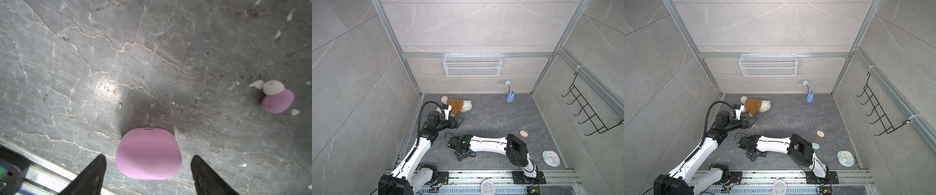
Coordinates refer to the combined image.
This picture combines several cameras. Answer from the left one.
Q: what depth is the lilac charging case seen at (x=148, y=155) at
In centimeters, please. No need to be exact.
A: 9
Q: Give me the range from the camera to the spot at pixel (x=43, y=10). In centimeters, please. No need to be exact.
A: 9
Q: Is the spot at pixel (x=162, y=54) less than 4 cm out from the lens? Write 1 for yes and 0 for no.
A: 0
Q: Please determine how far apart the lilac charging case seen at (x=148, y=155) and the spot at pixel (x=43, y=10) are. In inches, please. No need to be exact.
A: 5
